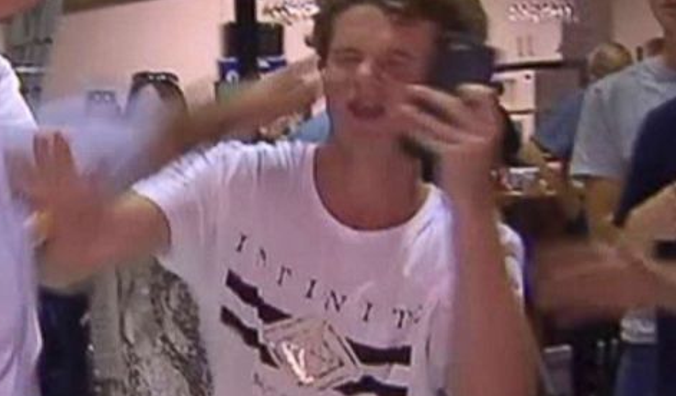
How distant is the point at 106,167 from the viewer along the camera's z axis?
219 cm

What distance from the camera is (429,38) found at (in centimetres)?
220

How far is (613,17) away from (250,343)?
7.46m

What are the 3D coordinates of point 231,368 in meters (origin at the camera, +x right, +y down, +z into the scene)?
(-0.13, 0.21, 2.18)

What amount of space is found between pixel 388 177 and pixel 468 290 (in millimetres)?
259

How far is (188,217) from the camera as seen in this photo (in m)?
2.18

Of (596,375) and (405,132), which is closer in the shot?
(405,132)

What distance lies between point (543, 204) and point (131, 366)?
1765 millimetres

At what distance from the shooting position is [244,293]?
2172 millimetres

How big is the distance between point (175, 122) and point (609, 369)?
4.79 metres

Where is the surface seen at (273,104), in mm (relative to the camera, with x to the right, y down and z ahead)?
(-85, -123, 2320)

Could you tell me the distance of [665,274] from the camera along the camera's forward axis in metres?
2.13

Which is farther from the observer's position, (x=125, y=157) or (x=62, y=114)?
(x=62, y=114)

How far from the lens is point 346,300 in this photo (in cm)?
213

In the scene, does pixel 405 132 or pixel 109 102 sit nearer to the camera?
pixel 405 132

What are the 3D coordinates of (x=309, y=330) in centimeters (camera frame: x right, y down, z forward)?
(-3, 16, 213)

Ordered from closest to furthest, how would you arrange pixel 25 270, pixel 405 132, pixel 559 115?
1. pixel 25 270
2. pixel 405 132
3. pixel 559 115

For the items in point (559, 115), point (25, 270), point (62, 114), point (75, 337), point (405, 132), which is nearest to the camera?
point (25, 270)

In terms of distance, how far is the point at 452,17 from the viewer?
2.23 m

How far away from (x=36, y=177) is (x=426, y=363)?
0.52 metres

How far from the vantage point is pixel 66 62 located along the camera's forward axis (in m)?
9.41

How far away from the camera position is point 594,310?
2184 mm

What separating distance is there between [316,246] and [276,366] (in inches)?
6.1
